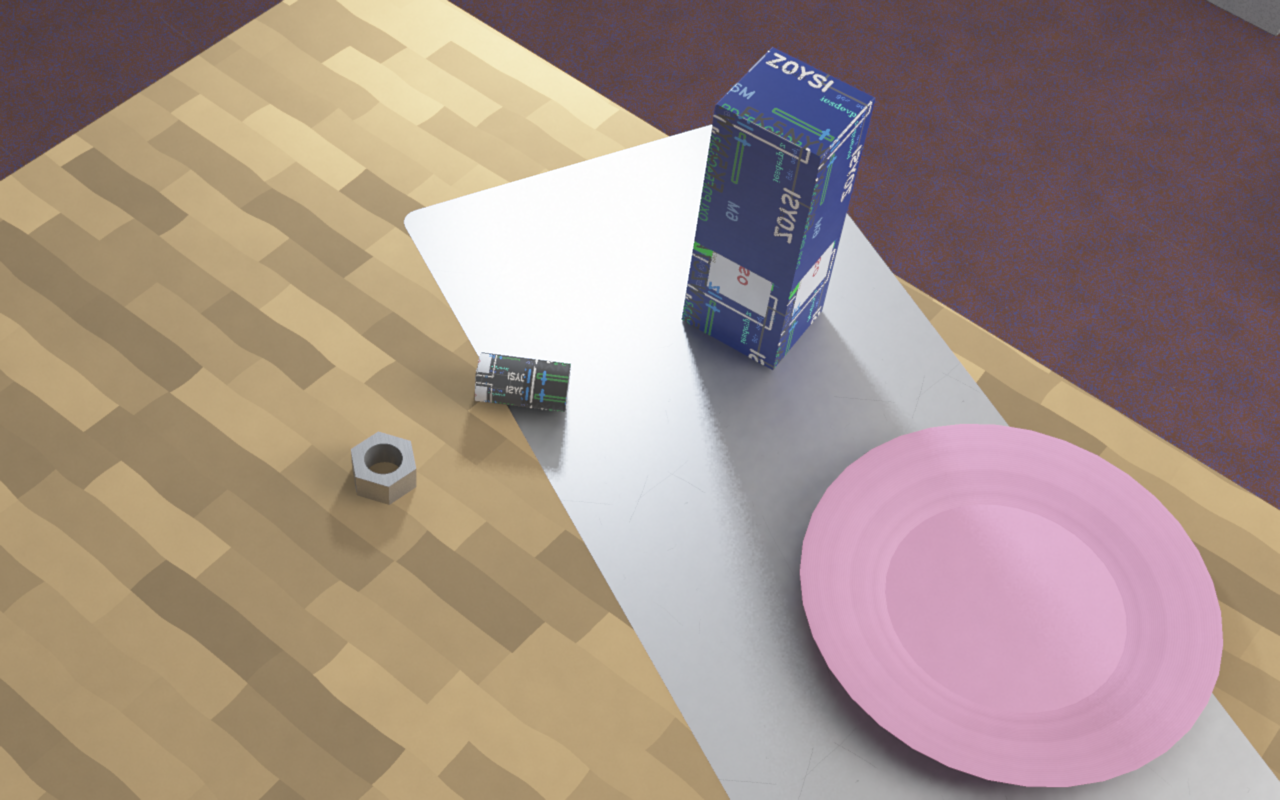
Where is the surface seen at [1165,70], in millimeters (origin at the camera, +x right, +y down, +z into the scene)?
(829, -520, 2867)

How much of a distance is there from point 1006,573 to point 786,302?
0.227 metres

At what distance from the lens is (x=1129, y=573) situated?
3.838ft

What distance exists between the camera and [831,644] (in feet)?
3.628

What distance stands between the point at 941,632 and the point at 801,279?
249 millimetres

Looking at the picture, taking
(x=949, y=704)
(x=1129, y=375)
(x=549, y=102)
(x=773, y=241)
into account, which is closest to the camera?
(x=949, y=704)

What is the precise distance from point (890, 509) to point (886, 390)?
4.26 inches

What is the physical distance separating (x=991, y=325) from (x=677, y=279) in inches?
50.24

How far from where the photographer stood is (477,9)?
2.815 m

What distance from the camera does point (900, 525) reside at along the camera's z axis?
3.868 ft

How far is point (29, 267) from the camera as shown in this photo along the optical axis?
1259 millimetres

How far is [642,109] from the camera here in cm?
270.6

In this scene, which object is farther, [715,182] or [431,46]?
[431,46]

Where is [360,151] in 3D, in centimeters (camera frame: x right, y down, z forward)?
(-20.9, -18.6, 135.8)

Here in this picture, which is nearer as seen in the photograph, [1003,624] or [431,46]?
[1003,624]

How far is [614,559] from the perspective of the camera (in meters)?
1.151

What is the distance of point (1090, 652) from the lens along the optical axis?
1133 millimetres
